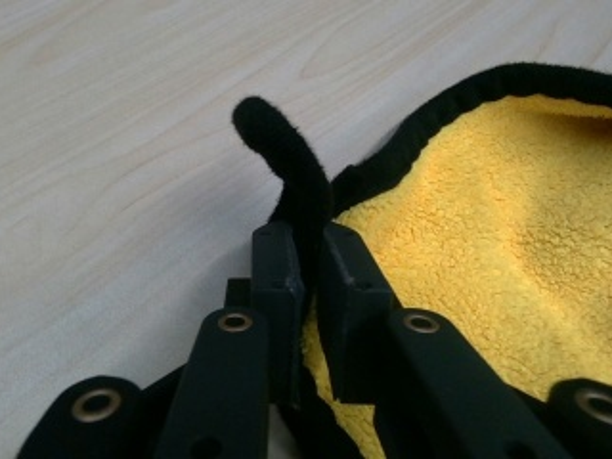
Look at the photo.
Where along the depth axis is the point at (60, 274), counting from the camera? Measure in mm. It's roughly 108 millimeters from the lens.
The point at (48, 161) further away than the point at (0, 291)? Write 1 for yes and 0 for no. 1
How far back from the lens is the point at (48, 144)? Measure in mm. 127 millimeters from the camera.
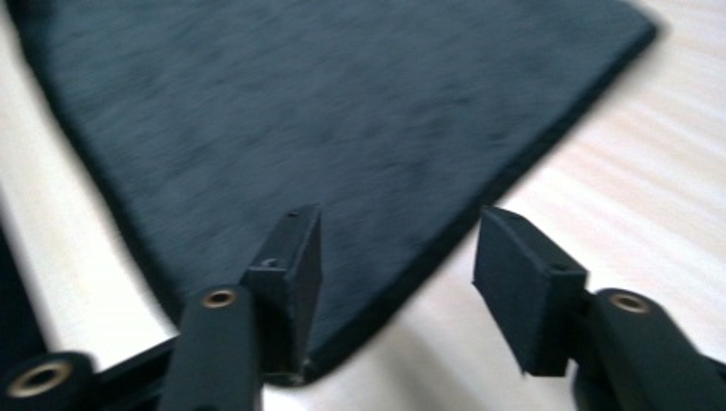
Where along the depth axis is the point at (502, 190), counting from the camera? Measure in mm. It's roughly 164 millimeters from the lens.
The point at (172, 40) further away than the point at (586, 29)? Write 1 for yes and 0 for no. 1
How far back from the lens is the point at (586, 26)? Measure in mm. 212 millimeters from the camera.
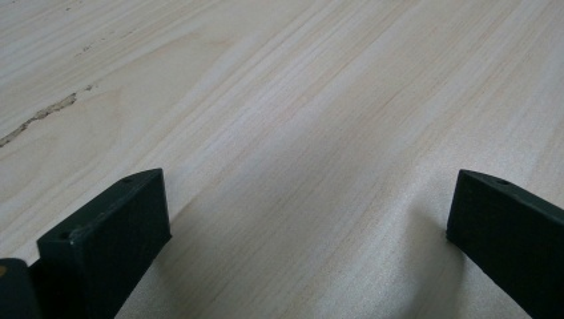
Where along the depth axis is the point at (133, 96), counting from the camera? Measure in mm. It's roughly 122 millimeters from the lens.
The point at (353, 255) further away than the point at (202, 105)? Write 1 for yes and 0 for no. 0
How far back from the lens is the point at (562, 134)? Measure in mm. 112 millimeters from the camera.
